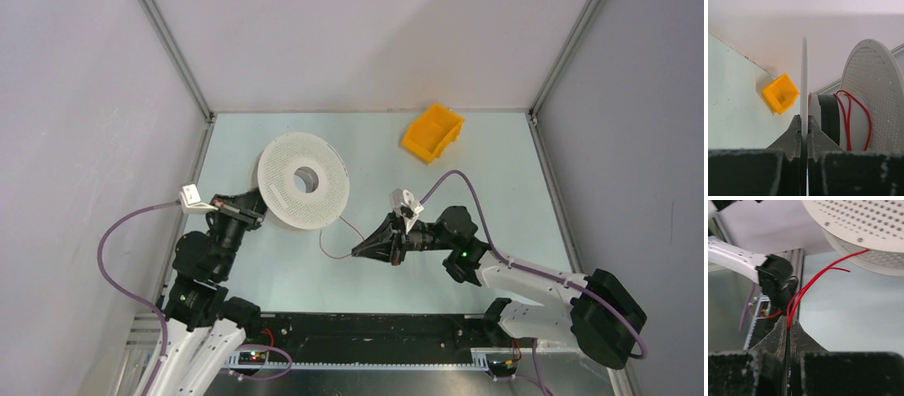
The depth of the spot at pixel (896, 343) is 38 cm.
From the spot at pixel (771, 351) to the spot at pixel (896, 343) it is 37 cm.
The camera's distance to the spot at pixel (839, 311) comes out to 46 cm.
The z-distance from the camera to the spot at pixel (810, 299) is 51 cm.
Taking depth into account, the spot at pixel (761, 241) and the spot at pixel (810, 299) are 37 cm apart.
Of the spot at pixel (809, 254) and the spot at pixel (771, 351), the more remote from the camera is the spot at pixel (809, 254).
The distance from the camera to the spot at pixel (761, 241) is 72 cm.
